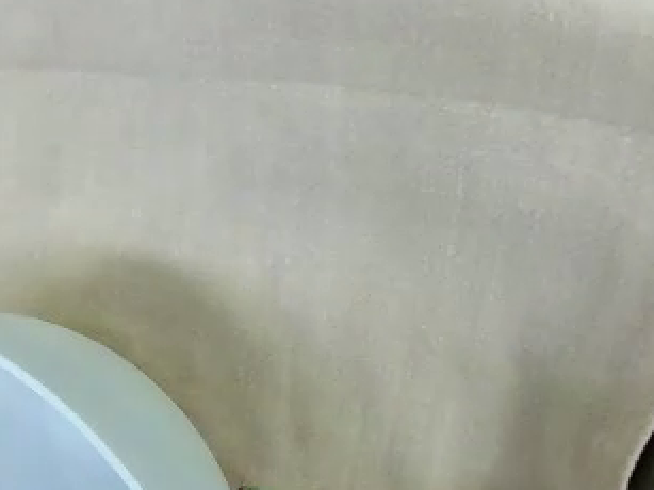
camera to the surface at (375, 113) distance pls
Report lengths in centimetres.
approximately 15.5 cm
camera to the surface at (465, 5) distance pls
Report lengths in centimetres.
approximately 14.4 cm
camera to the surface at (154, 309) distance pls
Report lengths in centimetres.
approximately 17.6 cm
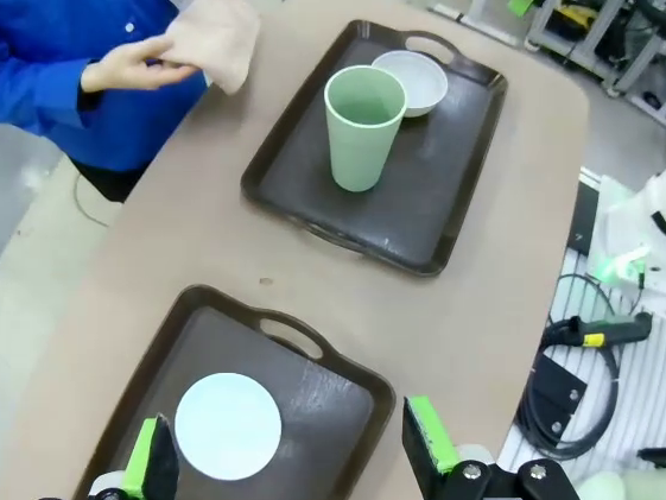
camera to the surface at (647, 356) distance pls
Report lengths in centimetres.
approximately 65.3 cm
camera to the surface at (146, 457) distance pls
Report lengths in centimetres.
approximately 10.2 cm
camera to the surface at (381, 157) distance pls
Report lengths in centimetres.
approximately 49.3 cm
